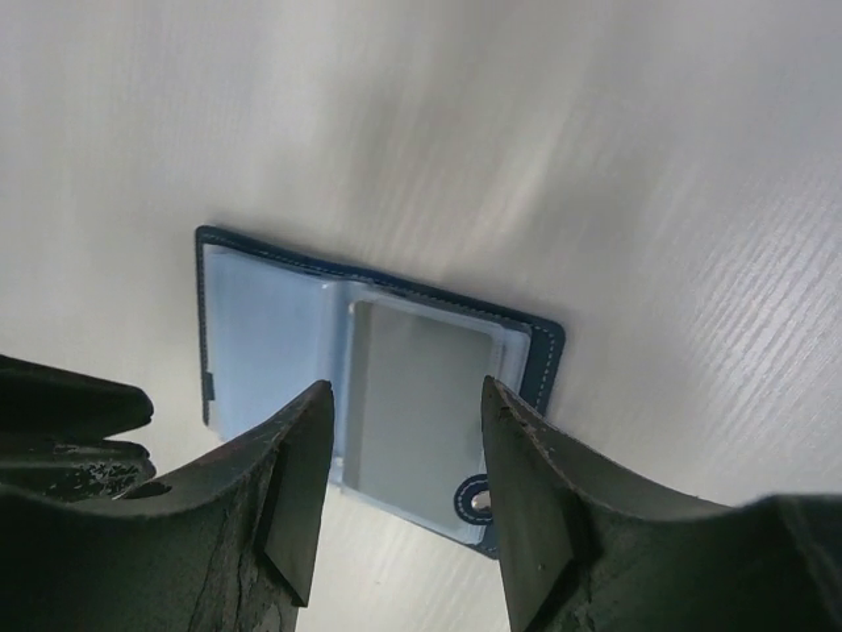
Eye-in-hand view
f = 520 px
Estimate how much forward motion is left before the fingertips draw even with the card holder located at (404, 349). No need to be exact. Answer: 0.03 meters.
